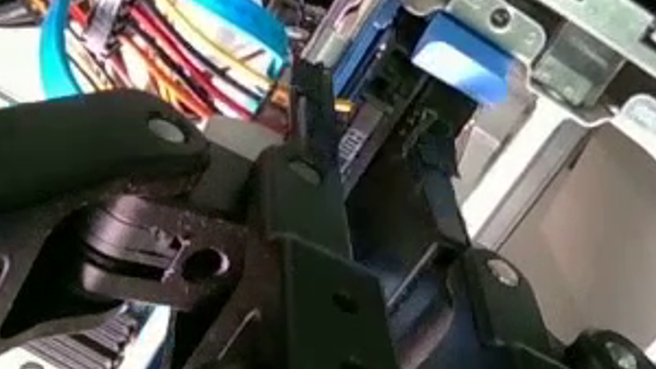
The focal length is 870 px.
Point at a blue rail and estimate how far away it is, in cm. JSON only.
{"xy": [455, 55], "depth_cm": 14.6}
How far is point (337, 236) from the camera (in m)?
0.110
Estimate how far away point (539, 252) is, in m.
0.286
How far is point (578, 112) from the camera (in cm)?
15.5
